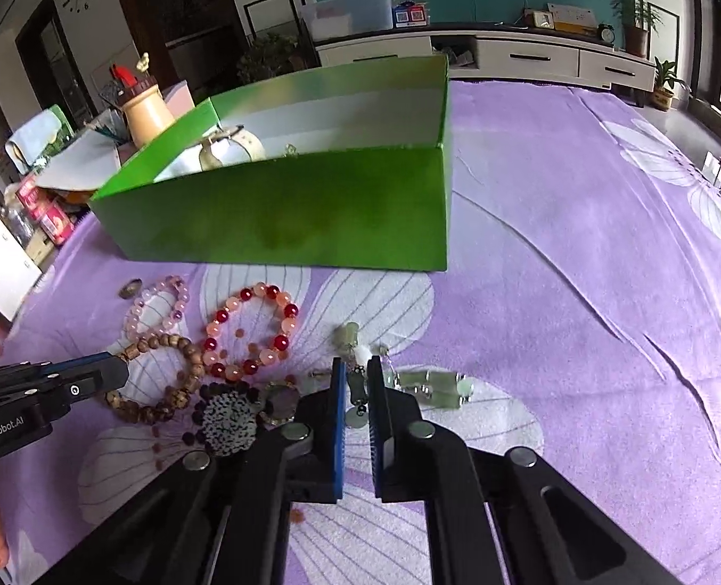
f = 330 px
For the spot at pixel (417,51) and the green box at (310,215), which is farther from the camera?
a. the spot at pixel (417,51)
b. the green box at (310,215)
a
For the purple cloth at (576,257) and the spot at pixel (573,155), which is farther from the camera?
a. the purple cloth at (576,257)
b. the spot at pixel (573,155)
b
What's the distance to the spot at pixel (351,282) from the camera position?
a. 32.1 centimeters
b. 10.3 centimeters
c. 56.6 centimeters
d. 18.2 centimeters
d
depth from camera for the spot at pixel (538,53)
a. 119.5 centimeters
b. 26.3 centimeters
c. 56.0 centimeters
a
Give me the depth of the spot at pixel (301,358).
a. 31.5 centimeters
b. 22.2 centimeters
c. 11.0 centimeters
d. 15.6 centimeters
d
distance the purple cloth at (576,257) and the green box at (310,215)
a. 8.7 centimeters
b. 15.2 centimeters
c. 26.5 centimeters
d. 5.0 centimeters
b
